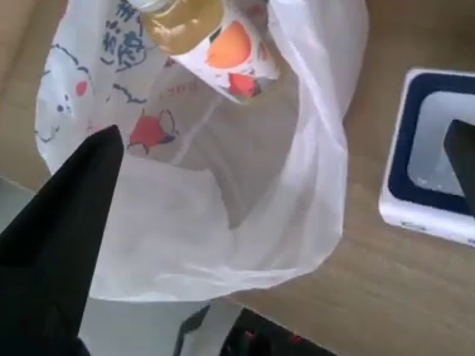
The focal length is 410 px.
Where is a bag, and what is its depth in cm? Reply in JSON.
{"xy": [223, 227], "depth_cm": 38.2}
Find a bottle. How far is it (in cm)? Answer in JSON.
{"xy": [202, 32], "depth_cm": 29.9}
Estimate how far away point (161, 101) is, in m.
0.45
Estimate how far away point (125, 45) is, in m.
0.38
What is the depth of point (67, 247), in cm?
8.8
